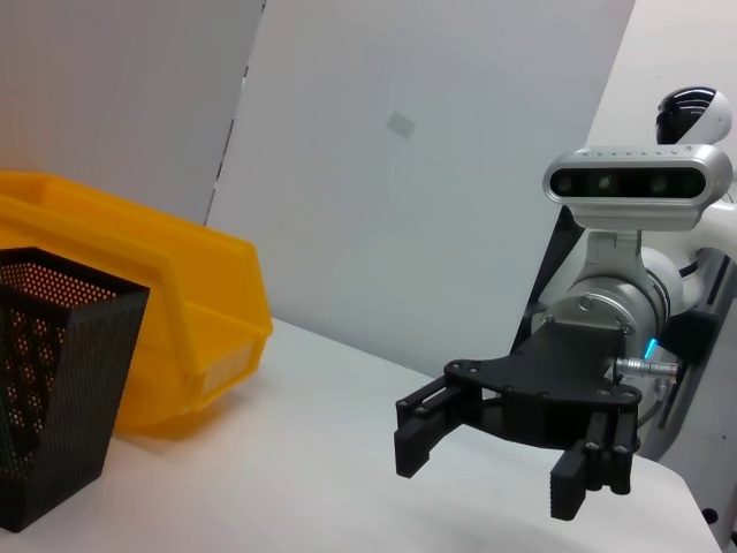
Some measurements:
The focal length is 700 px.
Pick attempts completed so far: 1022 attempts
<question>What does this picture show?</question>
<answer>A robot arm with a black gripper and a silver camera module reaches over a white table, with a yellow-orange plastic bin and a black mesh container on the left.</answer>
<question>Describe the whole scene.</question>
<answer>A white table stands in front of pale grey panels, with a yellow-orange plastic bin and a black mesh container at its left side. On the right, a white and silver robot arm holds an open black gripper over the table, with a camera module mounted above it. The middle of the table is empty.</answer>
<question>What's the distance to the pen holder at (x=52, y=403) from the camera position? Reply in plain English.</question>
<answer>Maybe 31.0 cm.</answer>
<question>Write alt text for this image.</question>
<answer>Robot arm with an open black gripper over a white table beside a yellow-orange bin and a black mesh container.</answer>
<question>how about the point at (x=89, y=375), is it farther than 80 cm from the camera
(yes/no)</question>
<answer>no</answer>
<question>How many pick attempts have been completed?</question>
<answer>1022 attempts</answer>
